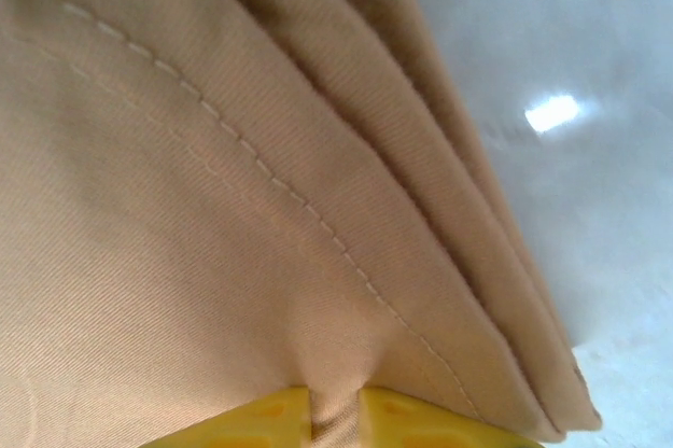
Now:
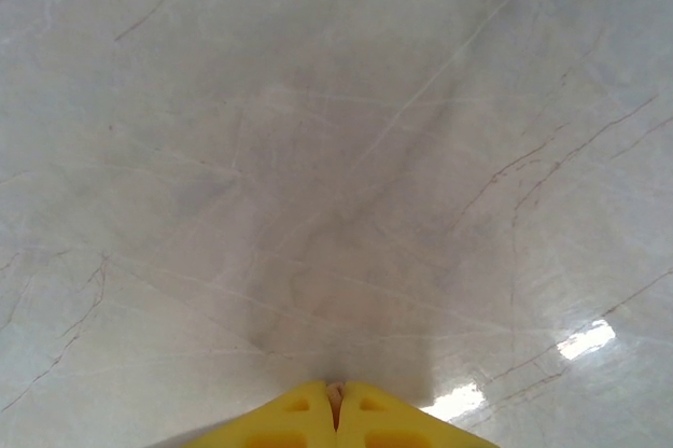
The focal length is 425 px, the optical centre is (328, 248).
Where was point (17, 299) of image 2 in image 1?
out of view
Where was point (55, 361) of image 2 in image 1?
out of view
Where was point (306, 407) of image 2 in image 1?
on the gripper
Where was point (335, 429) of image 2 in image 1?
on the gripper
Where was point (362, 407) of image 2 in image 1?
on the gripper
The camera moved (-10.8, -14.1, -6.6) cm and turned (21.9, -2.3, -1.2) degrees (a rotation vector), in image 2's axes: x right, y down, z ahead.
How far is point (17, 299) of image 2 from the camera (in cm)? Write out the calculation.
Match in image 1: out of view, so can't triangulate
Depth: about 9.5 cm
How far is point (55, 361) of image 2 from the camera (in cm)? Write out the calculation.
Match in image 1: out of view, so can't triangulate
Depth: about 9.9 cm
